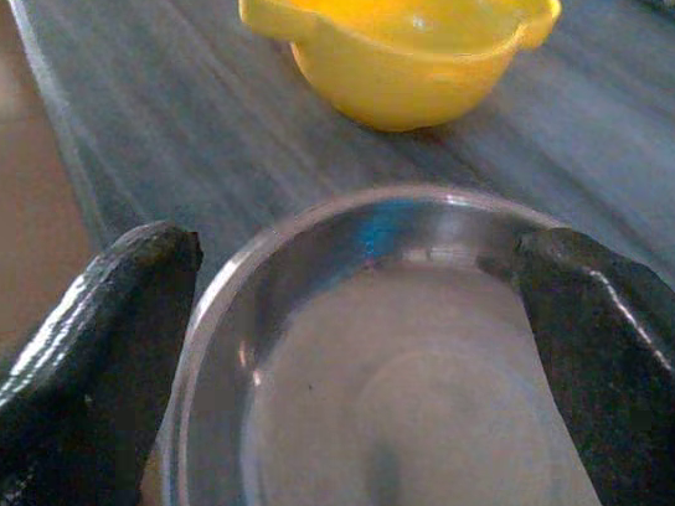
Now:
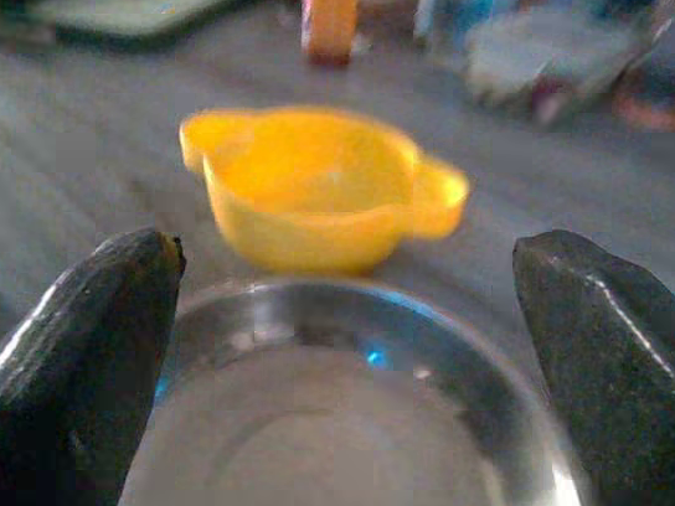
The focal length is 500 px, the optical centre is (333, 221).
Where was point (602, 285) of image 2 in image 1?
on the gripper
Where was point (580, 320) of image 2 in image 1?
on the gripper
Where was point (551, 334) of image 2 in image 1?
on the gripper
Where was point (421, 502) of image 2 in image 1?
hidden
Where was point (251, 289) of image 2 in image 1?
moved
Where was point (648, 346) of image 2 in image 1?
on the gripper
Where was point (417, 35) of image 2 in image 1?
out of view
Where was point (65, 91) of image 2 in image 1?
out of view
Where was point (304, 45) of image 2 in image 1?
out of view
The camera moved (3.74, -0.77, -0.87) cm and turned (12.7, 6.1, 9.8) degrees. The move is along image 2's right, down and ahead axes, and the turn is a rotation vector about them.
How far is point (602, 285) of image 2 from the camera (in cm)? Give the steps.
Match in image 1: it moves with the camera, so can't triangulate
Estimated depth ≈ 7.0 cm
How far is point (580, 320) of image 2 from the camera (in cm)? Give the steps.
Match in image 1: it moves with the camera, so can't triangulate
Estimated depth ≈ 7.5 cm
